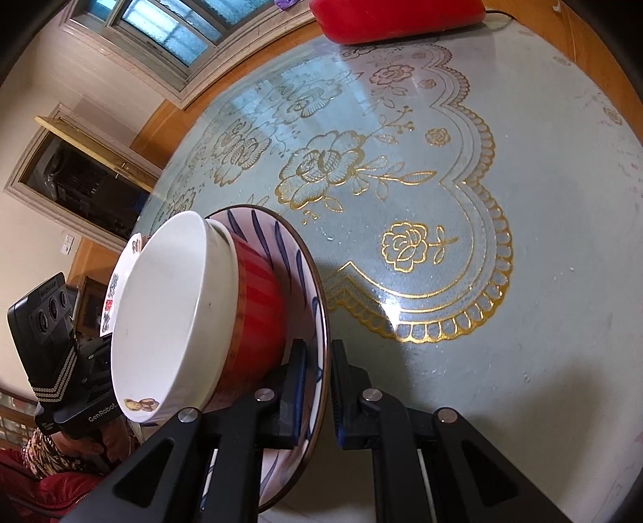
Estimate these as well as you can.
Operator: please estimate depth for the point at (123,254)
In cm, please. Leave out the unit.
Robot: 32.4
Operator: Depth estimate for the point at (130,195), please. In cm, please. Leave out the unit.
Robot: 255.3
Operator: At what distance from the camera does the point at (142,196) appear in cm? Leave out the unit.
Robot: 257.2
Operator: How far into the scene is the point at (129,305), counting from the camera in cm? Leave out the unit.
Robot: 12.9
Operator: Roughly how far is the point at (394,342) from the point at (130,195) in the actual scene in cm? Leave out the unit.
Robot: 377.8
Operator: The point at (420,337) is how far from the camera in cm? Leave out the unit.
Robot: 11.4
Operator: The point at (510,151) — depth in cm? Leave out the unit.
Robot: 11.1
